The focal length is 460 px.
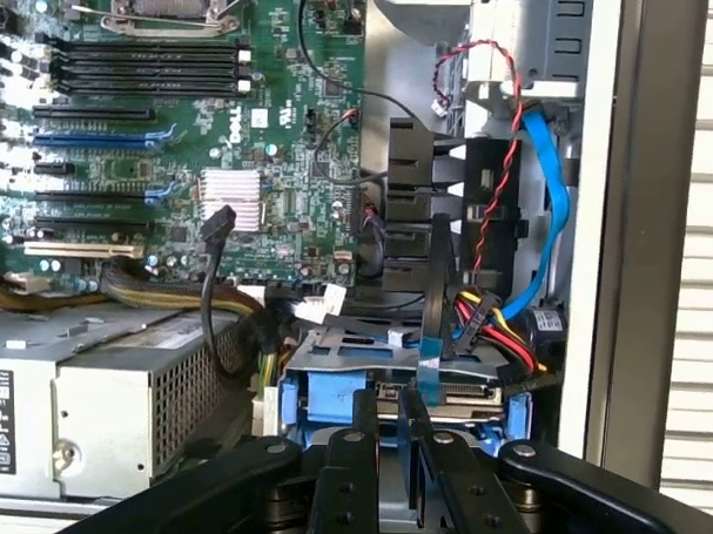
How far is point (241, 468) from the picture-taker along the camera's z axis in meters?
0.092

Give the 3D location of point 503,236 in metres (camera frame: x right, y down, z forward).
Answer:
(0.081, -0.017, 0.255)

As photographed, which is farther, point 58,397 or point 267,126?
point 267,126

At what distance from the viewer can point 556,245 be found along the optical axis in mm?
229

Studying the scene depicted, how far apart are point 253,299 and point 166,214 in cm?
12.1

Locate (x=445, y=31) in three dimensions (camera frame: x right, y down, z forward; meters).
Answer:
(0.054, -0.142, 0.280)

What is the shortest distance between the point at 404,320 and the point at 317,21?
0.721 ft

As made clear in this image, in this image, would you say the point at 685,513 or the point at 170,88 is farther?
the point at 170,88

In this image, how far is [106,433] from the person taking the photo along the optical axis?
0.689 ft

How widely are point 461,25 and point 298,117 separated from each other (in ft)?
0.427

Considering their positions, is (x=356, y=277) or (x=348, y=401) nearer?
(x=348, y=401)

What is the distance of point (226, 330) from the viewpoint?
1.036 feet

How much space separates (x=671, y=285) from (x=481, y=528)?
0.165 metres

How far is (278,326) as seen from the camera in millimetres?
300

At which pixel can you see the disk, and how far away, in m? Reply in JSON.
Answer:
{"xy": [328, 399], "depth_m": 0.213}

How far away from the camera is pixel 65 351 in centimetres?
22.2

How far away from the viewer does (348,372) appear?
0.712ft

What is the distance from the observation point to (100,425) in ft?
0.688
